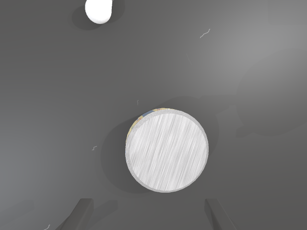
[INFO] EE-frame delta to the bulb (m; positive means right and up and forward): [-0.047, 0.156, 0.062]
